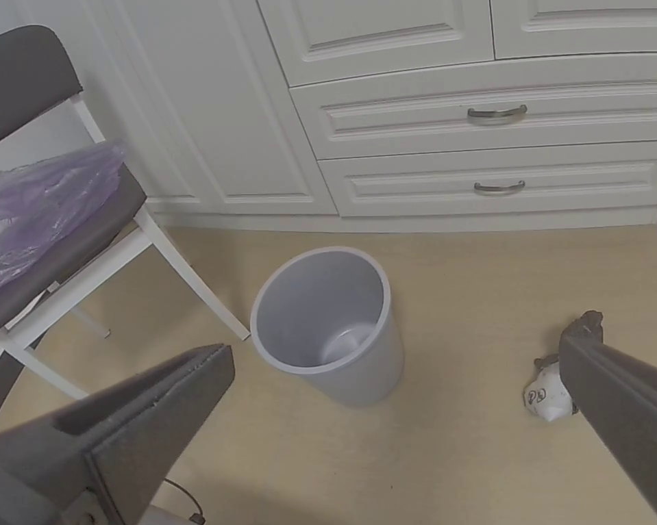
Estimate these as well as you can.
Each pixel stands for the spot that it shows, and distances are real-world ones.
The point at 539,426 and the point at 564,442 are 51 mm apart.
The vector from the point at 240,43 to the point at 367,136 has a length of 318 mm.
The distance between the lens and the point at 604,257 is 658 mm.
